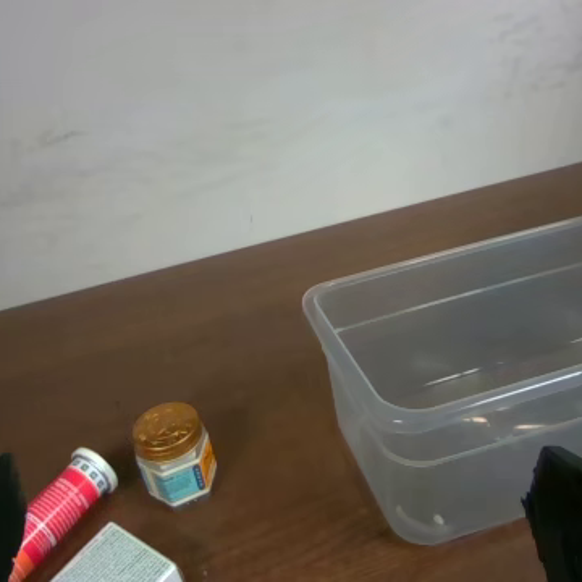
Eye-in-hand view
- Does a 80 mm opening suffice to grasp the jar across its width?
- Yes
- How far is it from the jar @ (x=170, y=435) over to the red tube @ (x=88, y=479), in mm?
- Looks like 61 mm.
- How long is the jar, measured along its longest visible side, in mm?
- Around 59 mm, longest side.
- What's the range from the camera to the jar, in mm?
- That's 295 mm.
